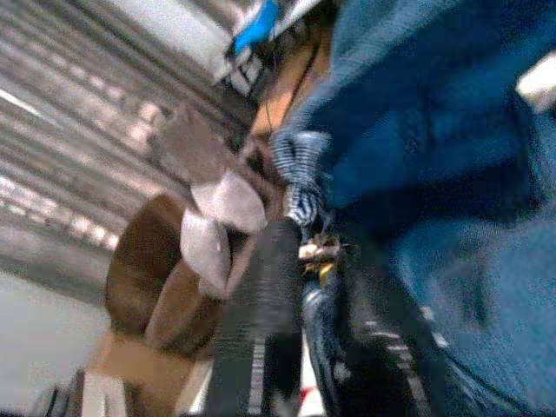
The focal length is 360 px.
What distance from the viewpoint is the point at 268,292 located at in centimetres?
6.3

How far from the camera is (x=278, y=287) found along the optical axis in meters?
0.064

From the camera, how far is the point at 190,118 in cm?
114.6

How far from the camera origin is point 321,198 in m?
0.089

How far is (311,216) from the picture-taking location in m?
0.087
